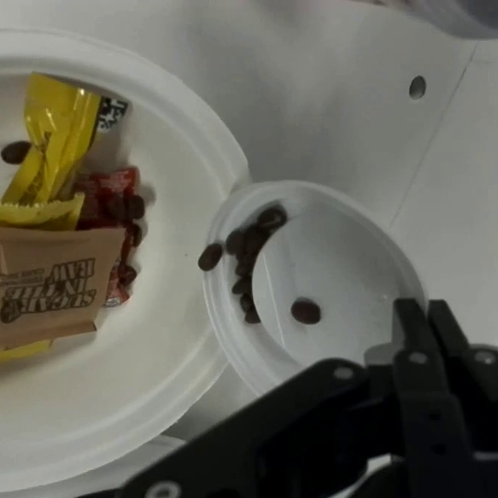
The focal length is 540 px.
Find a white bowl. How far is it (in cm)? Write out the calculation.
Position in the image: (4, 428)
Opposite edges: (52, 33), (52, 482)
Apparent span = 482 - 33 = 449 px
Real span ~ 15.1 cm
Distance from the camera = focal length * real span / apparent span = 540 * 15.1 / 449 = 18.2 cm
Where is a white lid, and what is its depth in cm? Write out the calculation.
Position in the image: (332, 260)
Opposite edges: (207, 304), (397, 246)
Apparent span = sqrt((397 - 207)**2 + (304 - 246)**2) = 199 px
Real span ~ 7.4 cm
Distance from the camera = focal length * real span / apparent span = 540 * 7.4 / 199 = 20.1 cm
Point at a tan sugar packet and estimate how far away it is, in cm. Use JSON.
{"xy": [30, 294], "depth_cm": 19.0}
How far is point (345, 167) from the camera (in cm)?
30.5
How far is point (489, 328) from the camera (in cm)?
29.6
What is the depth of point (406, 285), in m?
0.179
